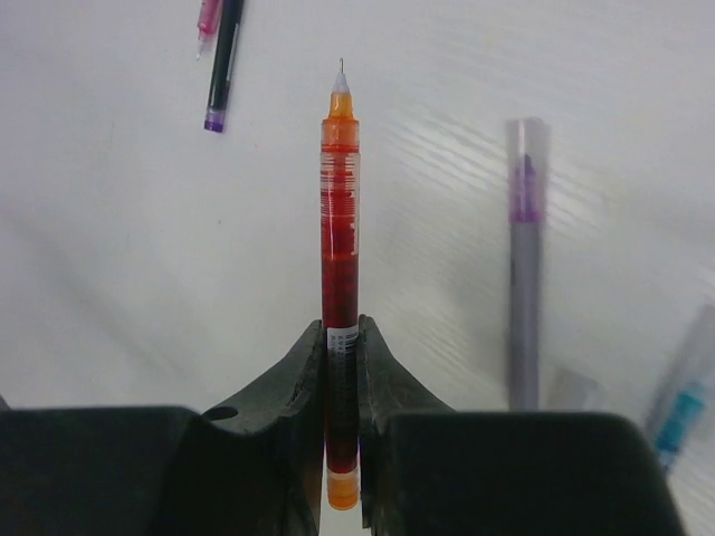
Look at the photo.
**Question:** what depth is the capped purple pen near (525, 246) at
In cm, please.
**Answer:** I'd say 17.3 centimetres.

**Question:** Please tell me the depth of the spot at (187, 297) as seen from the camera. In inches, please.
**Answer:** It's 11.0 inches away.

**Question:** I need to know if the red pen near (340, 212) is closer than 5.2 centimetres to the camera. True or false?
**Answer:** false

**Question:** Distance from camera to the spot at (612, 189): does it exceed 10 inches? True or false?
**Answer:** false

